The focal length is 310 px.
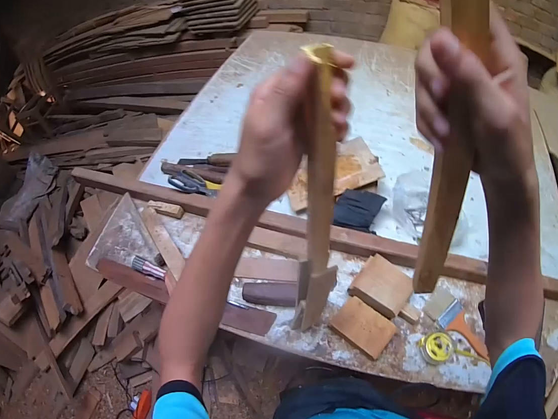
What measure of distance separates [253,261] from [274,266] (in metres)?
0.047

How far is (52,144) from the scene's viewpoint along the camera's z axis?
2368mm

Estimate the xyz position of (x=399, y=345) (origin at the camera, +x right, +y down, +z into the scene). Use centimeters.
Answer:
(23.4, 26.4, 52.8)

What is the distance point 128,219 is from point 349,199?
1.902 feet

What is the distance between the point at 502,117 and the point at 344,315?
498mm

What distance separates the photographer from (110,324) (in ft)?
4.216

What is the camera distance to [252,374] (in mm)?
1217

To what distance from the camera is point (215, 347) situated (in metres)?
1.244

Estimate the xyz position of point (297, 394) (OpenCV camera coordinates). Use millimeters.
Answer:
(26, 283, 412)

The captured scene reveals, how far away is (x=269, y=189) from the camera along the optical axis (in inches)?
9.24

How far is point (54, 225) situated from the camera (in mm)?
1530

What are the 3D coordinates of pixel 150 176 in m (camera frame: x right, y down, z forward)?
(-0.370, -0.096, 0.833)

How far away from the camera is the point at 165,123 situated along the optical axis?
1.961m

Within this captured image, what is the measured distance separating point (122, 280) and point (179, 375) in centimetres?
49.6

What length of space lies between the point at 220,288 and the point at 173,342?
73 mm

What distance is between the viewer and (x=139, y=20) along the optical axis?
1.970 metres

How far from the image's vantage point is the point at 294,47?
1.163 metres
